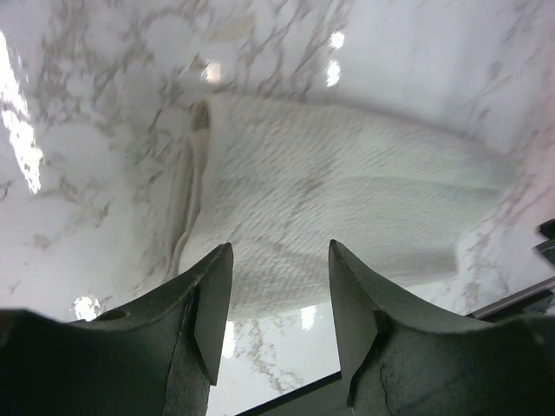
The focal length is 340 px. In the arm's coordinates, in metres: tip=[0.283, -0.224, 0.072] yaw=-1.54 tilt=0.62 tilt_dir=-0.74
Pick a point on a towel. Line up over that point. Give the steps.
Towel: pixel (278, 178)
Spot straight below the gripper: (251, 221)
Gap right in the picture ~ 0.015 m
Gap up in the picture ~ 0.022 m
Picture right, in the arm's axes = (cos(yaw), sin(yaw)) = (cos(-1.54), sin(-1.54)) = (0.031, -1.000)
Picture up, in the arm's axes = (-sin(yaw), cos(yaw)) = (1.000, 0.031)
Move = gap right * picture right + gap up * picture up = 0.015 * (0.031, -1.000) + 0.022 * (1.000, 0.031) = (0.022, -0.014) m
Target = tip + move = (0.283, -0.224) + (0.022, -0.014) = (0.305, -0.238) m
Distance to move = sqrt(0.022**2 + (-0.014)**2) = 0.026 m
Lined up before the move (within 0.02 m)? 0.026 >= 0.02, so no
